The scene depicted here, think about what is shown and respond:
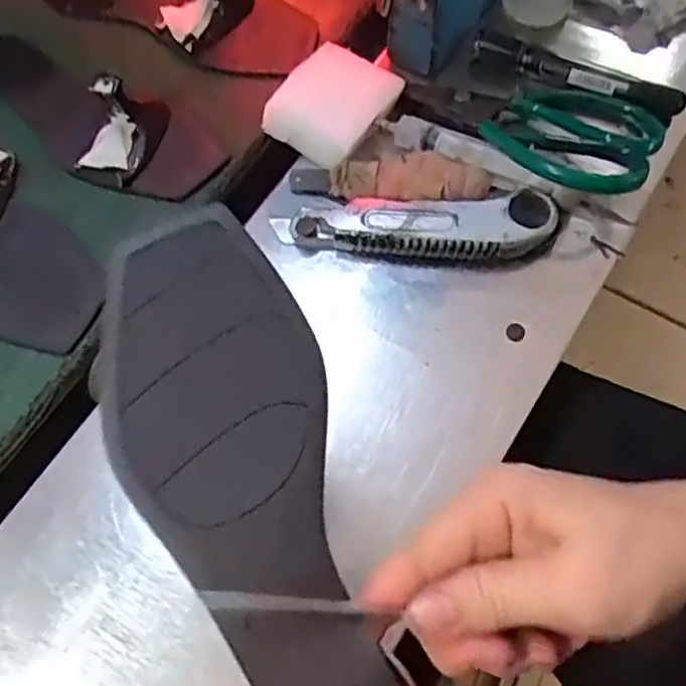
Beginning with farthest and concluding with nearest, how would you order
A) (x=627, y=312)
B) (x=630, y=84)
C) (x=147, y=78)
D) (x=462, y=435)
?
(x=627, y=312)
(x=147, y=78)
(x=630, y=84)
(x=462, y=435)

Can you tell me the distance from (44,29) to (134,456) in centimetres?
43.2

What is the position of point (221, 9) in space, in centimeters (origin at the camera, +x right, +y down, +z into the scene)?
(-8.9, -24.5, 53.7)

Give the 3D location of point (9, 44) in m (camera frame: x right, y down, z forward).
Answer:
(-0.243, -0.217, 0.533)

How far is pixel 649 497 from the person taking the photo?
0.890ft

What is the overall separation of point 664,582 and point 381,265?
0.239 m

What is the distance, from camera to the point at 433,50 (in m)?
0.482

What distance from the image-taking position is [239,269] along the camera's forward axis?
0.912 ft

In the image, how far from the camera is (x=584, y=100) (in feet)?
1.530

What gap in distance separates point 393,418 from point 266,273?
137 millimetres

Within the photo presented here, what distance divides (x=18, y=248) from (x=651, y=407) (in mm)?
424

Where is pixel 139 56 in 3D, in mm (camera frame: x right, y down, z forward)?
(-148, -208, 531)

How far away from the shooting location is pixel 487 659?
26.0cm

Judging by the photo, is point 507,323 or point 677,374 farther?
point 677,374

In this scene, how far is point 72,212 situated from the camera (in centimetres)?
47.4

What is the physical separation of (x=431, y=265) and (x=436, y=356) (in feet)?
0.188

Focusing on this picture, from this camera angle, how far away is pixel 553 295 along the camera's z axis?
0.425 m

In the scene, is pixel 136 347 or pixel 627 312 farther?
pixel 627 312

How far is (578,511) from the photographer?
258mm

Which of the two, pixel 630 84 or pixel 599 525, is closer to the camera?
pixel 599 525

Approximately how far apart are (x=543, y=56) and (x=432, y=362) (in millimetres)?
226

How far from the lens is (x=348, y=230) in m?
0.425

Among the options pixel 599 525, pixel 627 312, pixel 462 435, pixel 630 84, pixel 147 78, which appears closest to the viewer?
pixel 599 525
